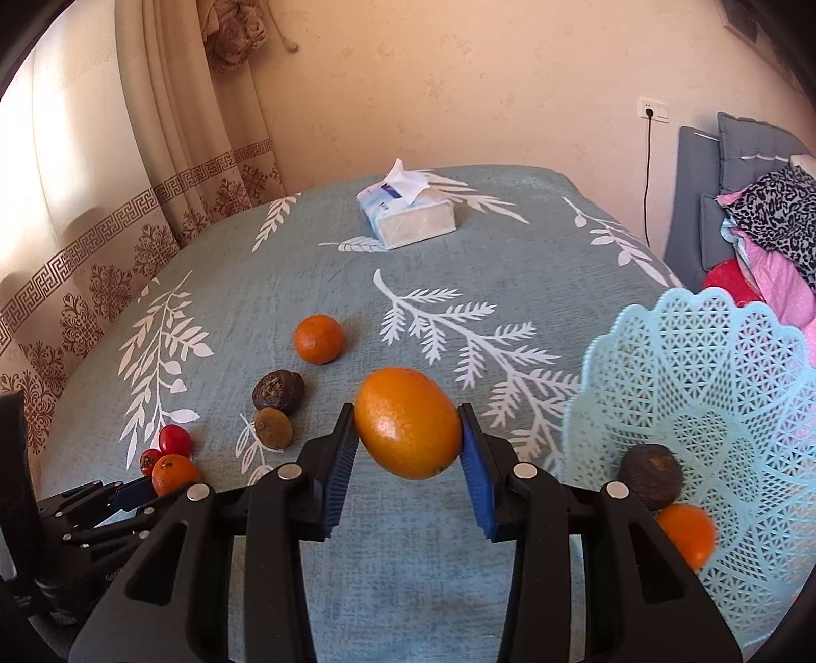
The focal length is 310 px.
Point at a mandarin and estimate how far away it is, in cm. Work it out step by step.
Position in the image: (320, 338)
Opposite edges: (292, 339), (346, 339)
Size in the image = 346 - 292 = 54 px
Actual size ≈ 4.2 cm
Distance = focal length · actual size / size in the image = 310 · 4.2 / 54 = 24.1 cm
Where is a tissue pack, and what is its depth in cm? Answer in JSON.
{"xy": [408, 217], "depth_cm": 33.9}
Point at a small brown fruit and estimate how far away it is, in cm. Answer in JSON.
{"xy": [274, 427], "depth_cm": 18.3}
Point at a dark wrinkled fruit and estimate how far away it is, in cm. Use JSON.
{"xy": [652, 475], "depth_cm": 10.7}
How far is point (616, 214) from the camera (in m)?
1.065
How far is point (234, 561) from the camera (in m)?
0.131
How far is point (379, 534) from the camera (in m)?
0.143
